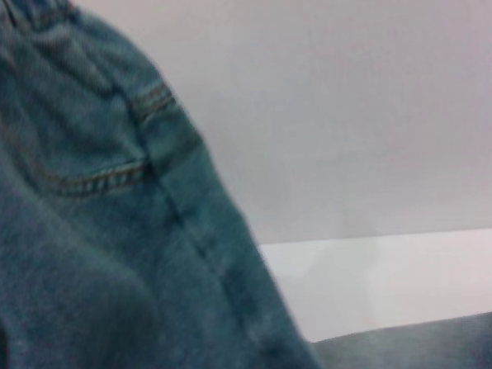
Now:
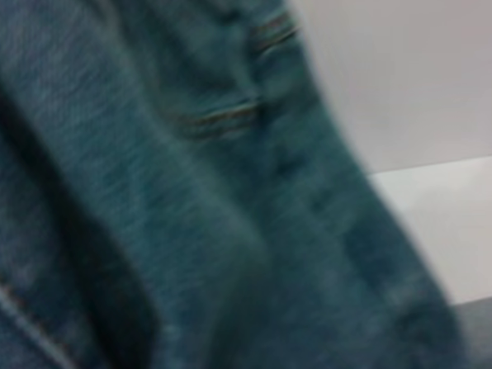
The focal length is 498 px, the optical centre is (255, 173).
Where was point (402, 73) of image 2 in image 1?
[251, 168]
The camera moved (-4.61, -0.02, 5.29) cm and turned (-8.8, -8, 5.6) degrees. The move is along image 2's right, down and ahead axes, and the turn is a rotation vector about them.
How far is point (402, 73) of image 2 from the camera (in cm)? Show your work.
In image 1: (251, 168)
Lens distortion: small
With the camera's turn undone = (251, 168) rotated by (8.8, 8, -5.6) degrees = (317, 87)
Parallax in x = 317 − 402 = -85 px
Pixels from centre = 317 − 255 = 62 px
Depth = (focal length × move right − pixels from centre × move ahead) / parallax = (498 × (-4.61) − 62 × 5.29) / (-85) = (-2295.78 − 327.98) / (-85) = -2623.76 / (-85) = 30.9 cm
